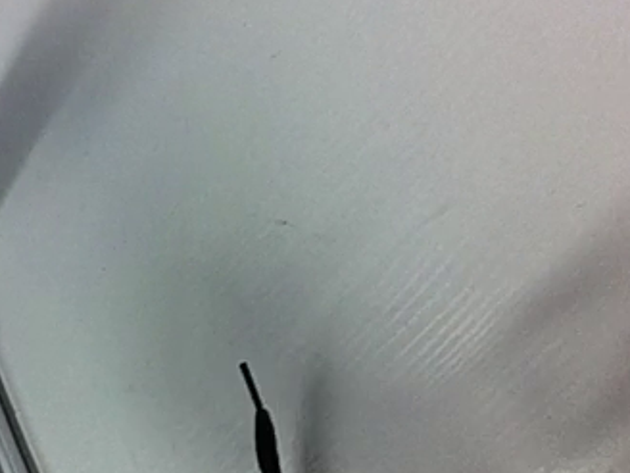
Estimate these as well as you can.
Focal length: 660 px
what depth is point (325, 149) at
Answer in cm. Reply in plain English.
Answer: From the viewpoint of this photo, point (325, 149) is 25.9 cm away.
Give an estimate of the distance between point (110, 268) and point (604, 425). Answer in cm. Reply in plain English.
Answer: Measured point to point, point (110, 268) and point (604, 425) are 23.9 cm apart.
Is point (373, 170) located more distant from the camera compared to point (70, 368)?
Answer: nope
